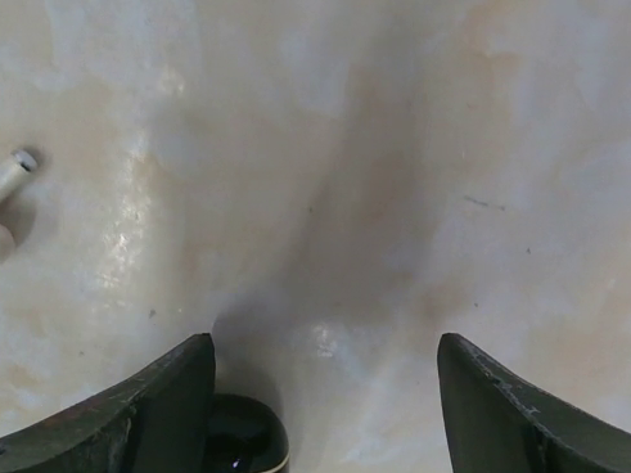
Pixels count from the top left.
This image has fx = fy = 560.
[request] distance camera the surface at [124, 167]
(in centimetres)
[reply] 13.7
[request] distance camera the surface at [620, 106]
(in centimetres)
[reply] 14.0
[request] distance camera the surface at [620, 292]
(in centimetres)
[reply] 15.8
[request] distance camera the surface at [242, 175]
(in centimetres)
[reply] 14.0
